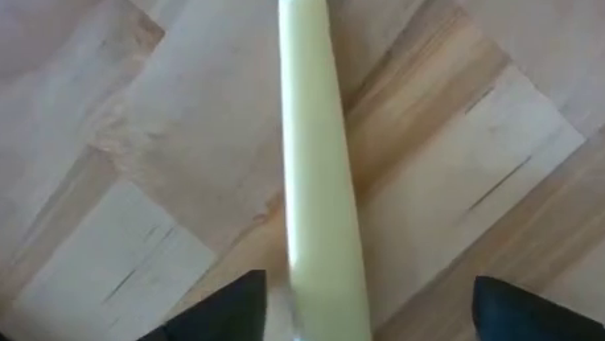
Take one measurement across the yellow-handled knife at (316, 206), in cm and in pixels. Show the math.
Real span ≈ 1.6 cm
Endpoints: (286, 209), (356, 203)
Span in the image = √((356 - 286)² + (209 - 203)²) = 70 px
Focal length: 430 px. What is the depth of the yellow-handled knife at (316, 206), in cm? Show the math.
Distance from the camera = focal length × real span / span in the image = 430 × 1.6 / 70 = 9.8 cm
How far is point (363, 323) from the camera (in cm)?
10.4
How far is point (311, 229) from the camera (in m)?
0.096
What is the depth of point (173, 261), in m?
0.112
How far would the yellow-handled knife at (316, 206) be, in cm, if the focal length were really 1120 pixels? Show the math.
Distance from the camera = focal length × real span / span in the image = 1120 × 1.6 / 70 = 25.6 cm
